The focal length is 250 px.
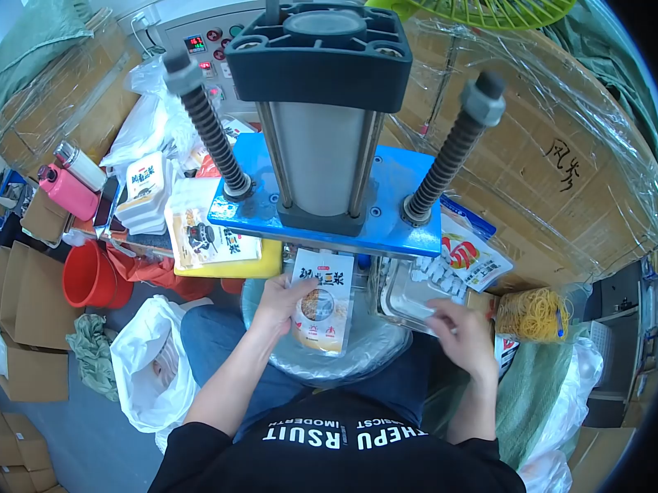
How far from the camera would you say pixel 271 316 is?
1.101ft

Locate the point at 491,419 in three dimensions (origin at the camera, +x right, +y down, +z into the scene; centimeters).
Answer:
(25.9, 26.1, 25.7)

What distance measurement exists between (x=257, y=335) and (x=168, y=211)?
26.7 cm

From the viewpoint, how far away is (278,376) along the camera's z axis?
1.551 ft

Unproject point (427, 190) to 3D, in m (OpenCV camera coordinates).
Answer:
(0.082, -0.045, 0.195)

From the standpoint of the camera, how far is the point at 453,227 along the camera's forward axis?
1.124 ft

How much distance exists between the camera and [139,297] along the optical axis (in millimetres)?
1099

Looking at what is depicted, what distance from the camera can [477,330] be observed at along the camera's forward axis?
270 mm

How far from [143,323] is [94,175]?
48.8 cm

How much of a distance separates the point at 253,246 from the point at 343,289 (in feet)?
0.561

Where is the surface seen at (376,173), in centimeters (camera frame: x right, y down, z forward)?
(5.1, -7.6, 25.5)

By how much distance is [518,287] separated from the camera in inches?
13.57

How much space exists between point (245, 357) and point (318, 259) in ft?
0.609

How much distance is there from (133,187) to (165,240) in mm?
156

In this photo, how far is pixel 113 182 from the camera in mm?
517

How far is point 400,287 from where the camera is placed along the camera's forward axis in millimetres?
433

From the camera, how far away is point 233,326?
501 millimetres

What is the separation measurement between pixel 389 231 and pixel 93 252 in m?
1.289
